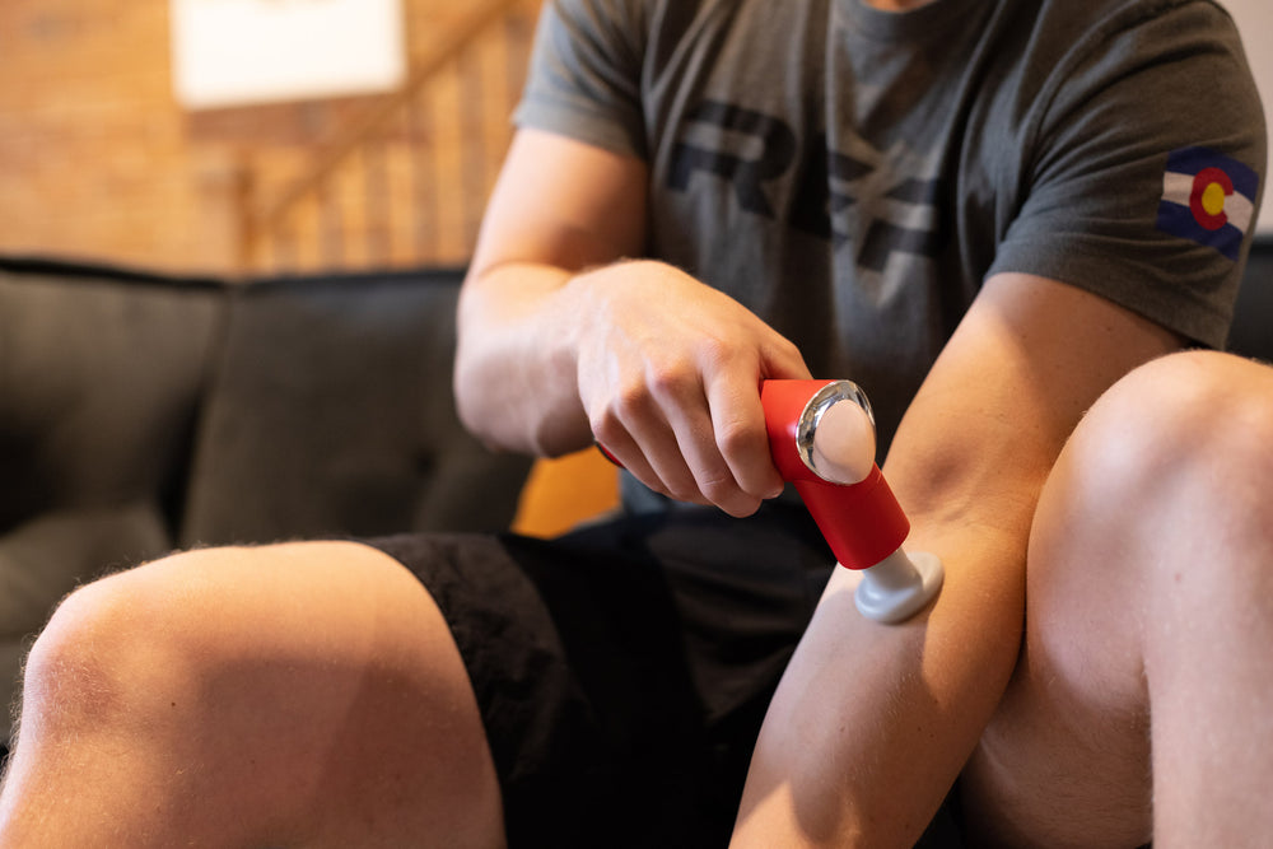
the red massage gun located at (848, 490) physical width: 0.12 m
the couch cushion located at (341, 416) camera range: 1.71 m
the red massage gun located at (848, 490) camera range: 0.75 m
